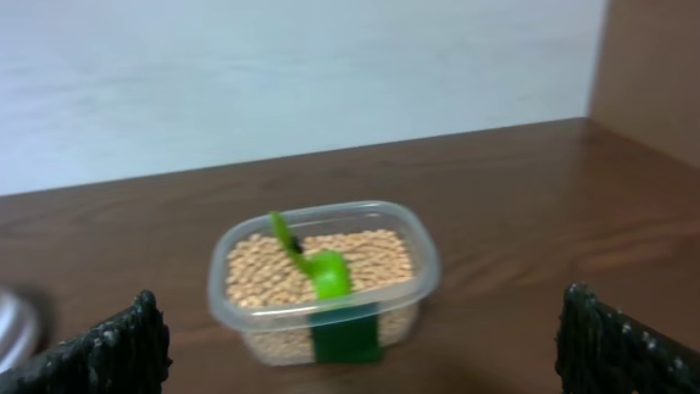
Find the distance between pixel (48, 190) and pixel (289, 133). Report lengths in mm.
Between pixel (48, 190) and pixel (289, 133), the distance is 361 millimetres.
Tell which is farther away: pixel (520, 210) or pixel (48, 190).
For pixel (520, 210) versus pixel (48, 190), the deeper object is pixel (48, 190).
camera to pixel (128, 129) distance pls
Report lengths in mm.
Along the camera's viewing axis, pixel (128, 129) is 549 millimetres out.
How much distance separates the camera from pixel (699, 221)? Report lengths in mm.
The camera sees pixel (699, 221) at a depth of 387 millimetres.
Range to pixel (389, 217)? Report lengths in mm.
The estimated depth of pixel (389, 217) from the camera is 332 millimetres.
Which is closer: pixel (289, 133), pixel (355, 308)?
Between pixel (289, 133) and pixel (355, 308), the lens is nearest to pixel (355, 308).
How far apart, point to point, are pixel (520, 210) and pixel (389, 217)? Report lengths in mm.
Measured point to point, pixel (520, 210) and pixel (389, 217) are 184 millimetres apart.
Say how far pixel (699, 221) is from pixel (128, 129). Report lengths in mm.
The actual distance between pixel (699, 221) and pixel (128, 129) is close to 686 millimetres.
